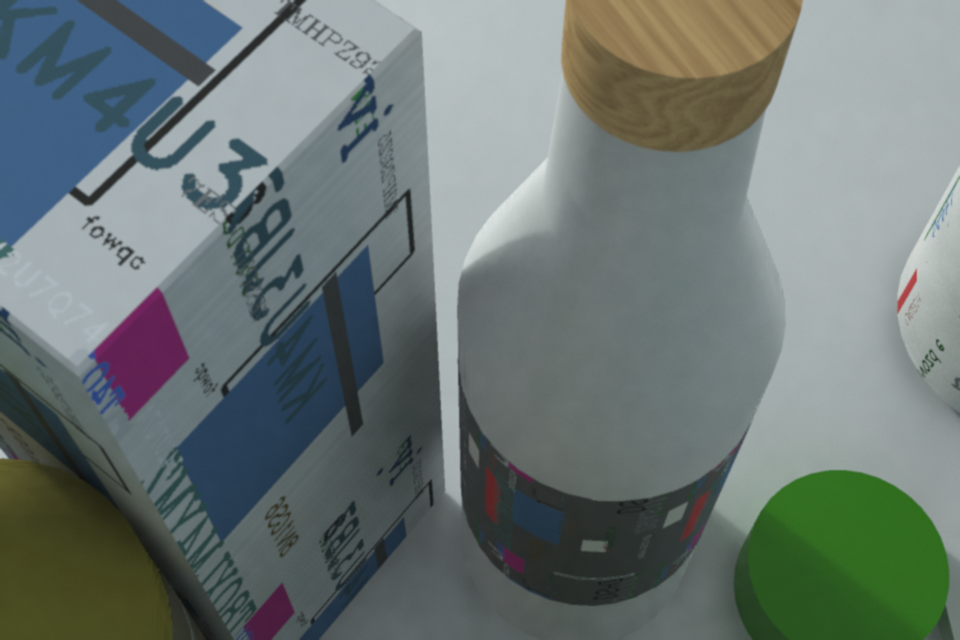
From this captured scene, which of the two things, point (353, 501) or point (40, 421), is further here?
point (353, 501)

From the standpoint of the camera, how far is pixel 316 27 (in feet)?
0.723

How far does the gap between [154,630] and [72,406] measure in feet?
0.198

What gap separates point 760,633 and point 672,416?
0.143 meters

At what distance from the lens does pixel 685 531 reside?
0.320 metres

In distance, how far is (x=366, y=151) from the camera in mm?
230

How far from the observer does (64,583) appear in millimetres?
246

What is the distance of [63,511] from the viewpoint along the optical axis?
0.257 m

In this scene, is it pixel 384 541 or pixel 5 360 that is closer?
pixel 5 360

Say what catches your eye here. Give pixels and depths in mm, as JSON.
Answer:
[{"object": "bottle", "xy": [620, 317], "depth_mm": 239}]

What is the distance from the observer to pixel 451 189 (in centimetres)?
44.6

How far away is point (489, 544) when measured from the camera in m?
0.345

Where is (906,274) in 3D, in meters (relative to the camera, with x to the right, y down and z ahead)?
(0.118, -0.013, 0.417)

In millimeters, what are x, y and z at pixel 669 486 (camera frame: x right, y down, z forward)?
(35, 31, 281)

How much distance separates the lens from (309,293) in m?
0.245

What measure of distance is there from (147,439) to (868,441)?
0.243 metres

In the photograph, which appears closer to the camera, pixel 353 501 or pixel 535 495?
pixel 535 495

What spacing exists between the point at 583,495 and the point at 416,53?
9.8 centimetres
